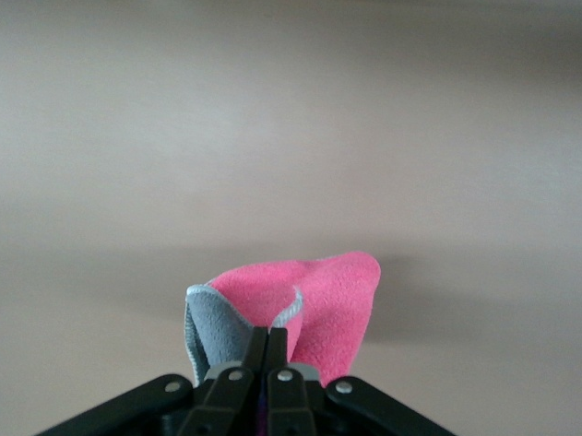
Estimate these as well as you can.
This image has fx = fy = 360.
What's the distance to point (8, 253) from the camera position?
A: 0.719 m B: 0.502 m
B
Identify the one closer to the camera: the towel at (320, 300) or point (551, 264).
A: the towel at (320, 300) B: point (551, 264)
A
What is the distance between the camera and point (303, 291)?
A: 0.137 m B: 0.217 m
B
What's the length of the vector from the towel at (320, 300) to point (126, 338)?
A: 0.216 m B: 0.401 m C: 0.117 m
B
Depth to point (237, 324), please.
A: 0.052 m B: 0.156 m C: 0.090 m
B
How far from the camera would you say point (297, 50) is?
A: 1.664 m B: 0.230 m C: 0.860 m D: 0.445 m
D
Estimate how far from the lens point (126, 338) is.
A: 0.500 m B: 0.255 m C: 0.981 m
A
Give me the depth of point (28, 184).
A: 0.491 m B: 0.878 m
A
